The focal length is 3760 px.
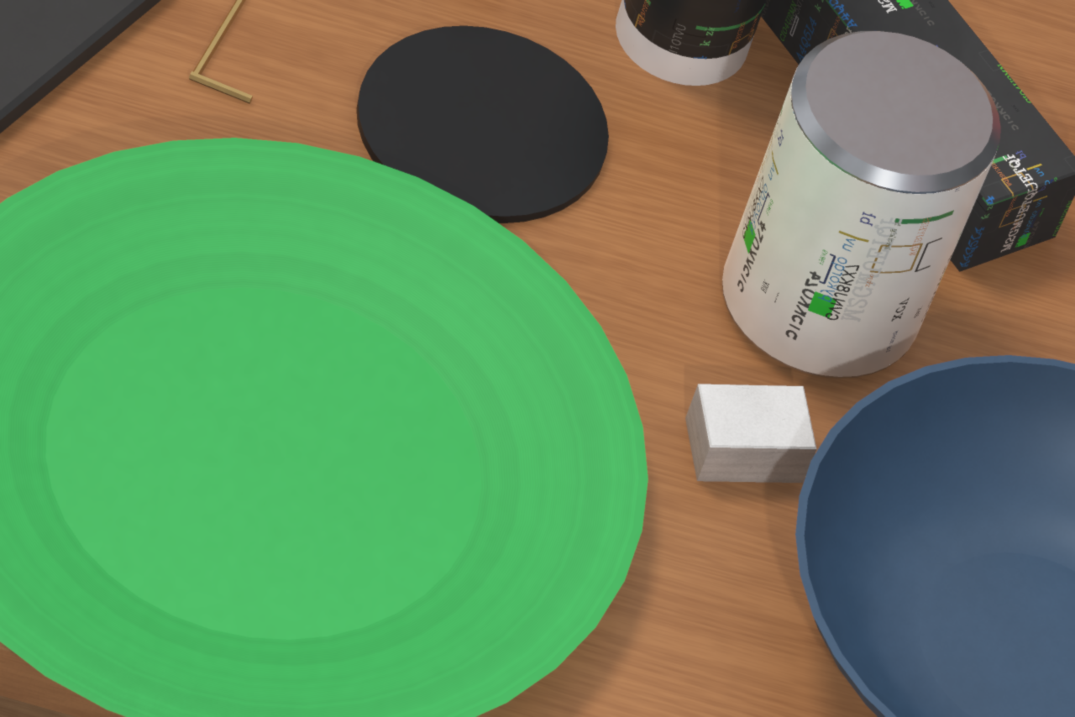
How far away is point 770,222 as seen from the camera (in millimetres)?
1305

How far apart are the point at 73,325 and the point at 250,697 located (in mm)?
163

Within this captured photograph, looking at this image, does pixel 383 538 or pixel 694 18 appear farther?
pixel 694 18

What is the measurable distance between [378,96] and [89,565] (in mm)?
243

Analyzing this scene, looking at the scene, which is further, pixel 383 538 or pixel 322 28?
pixel 322 28

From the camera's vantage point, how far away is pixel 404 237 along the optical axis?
132.7 cm

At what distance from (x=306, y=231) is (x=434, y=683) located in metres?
0.195

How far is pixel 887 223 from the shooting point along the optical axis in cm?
127.4

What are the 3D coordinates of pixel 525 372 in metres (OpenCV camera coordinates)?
(-0.004, 0.005, 1.303)

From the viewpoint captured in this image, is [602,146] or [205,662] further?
[602,146]

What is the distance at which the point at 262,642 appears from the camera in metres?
1.220

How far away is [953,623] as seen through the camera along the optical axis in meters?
1.281

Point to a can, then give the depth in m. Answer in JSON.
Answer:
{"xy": [859, 202], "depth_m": 1.269}

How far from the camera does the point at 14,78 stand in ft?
4.401

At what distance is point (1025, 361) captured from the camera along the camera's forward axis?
1.305 m

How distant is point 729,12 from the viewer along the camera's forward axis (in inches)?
54.85

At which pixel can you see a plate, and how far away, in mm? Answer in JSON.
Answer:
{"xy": [298, 440], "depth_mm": 1275}

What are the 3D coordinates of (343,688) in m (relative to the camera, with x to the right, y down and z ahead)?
(-0.062, 0.106, 1.206)

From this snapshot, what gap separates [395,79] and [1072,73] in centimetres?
27.4
